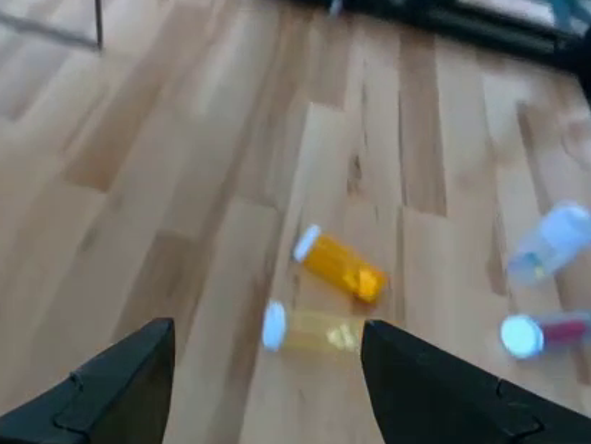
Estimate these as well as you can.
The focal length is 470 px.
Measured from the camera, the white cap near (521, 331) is 12 inches away.
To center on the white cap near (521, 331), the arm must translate right.
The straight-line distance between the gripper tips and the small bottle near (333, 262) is 9 inches.
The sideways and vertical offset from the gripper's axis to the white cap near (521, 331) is 7 inches right and 4 inches down.
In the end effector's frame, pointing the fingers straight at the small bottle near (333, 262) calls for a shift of 2 inches right and 2 inches down.
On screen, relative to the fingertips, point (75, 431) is lower.
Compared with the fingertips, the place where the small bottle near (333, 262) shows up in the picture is higher.
